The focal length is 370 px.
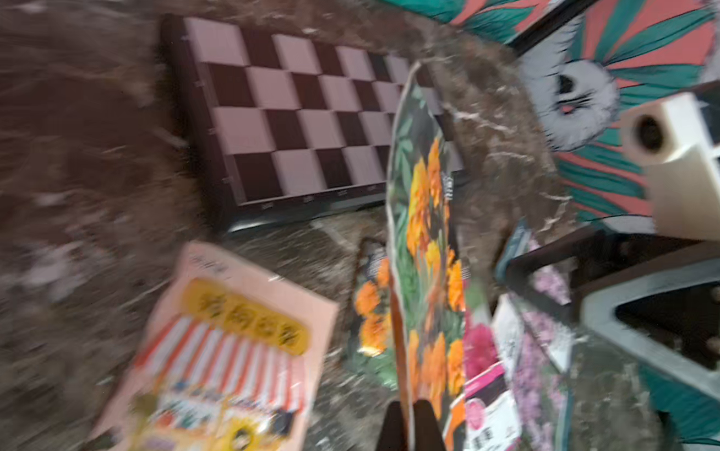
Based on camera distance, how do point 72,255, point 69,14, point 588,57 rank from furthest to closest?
1. point 588,57
2. point 69,14
3. point 72,255

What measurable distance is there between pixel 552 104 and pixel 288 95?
624 mm

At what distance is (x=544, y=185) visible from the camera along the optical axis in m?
0.593

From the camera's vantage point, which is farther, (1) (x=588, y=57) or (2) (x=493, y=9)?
(1) (x=588, y=57)

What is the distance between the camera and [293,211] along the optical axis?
10.54 inches

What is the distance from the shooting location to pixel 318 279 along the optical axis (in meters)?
0.296

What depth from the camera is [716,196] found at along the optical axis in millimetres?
139

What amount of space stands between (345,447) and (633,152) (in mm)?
253

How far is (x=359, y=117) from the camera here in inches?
13.03

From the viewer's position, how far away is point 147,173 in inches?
9.75

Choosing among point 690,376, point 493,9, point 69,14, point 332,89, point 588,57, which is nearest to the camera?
point 690,376

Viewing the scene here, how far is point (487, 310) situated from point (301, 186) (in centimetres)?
24.8

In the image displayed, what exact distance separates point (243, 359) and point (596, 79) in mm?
730

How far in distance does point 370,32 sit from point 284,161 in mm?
236

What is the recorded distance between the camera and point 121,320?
0.724 ft

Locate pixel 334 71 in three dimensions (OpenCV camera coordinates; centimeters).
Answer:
(-2.1, -12.8, 32.9)

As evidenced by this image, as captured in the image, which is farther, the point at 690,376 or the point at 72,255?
the point at 72,255

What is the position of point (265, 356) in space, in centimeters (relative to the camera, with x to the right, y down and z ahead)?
(-5.9, 7.9, 25.4)

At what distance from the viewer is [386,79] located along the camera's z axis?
37.0cm

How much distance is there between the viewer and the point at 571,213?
0.627m

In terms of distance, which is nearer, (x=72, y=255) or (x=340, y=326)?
(x=72, y=255)

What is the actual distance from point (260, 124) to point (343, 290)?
134 mm

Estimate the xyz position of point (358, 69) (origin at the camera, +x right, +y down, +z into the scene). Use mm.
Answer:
(0, -139, 349)
